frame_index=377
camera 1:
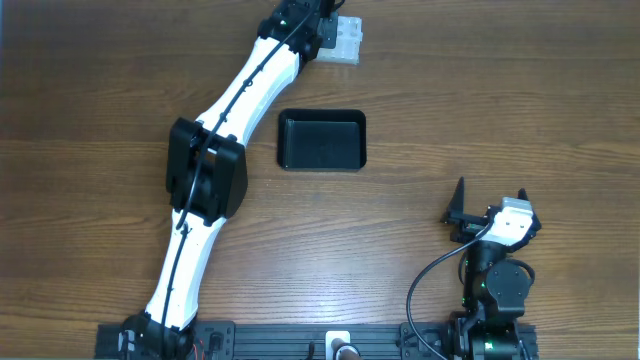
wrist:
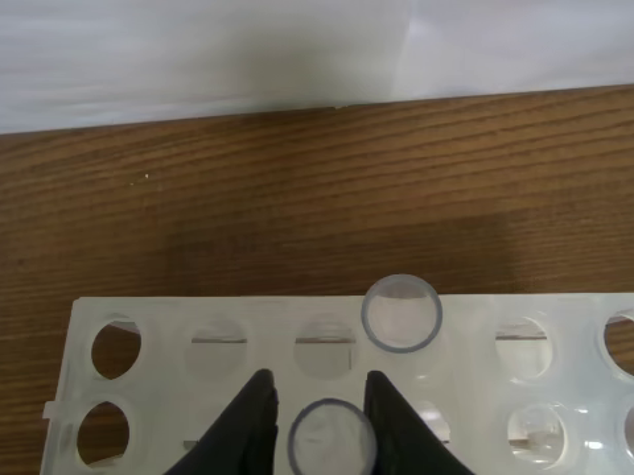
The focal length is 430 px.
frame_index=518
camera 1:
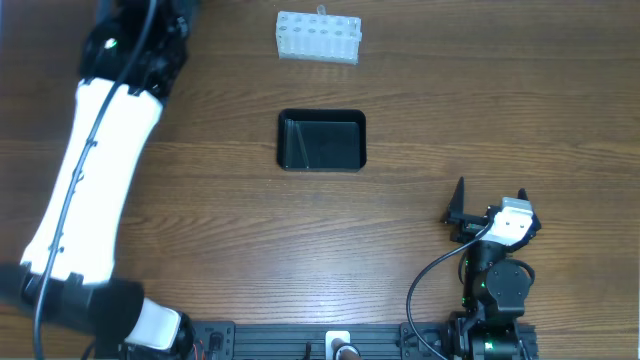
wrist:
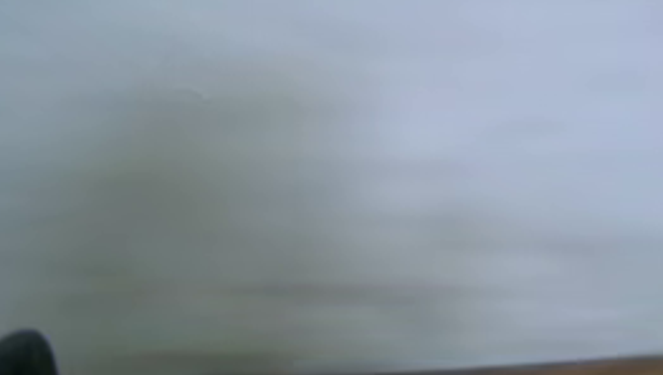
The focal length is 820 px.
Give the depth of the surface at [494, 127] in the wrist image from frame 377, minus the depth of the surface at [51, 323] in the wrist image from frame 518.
-30.2 cm.

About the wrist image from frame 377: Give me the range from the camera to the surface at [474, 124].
25.8 cm.

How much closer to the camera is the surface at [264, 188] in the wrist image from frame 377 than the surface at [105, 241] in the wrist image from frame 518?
25.2 cm.

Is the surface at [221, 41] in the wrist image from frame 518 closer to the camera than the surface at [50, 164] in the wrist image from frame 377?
No.

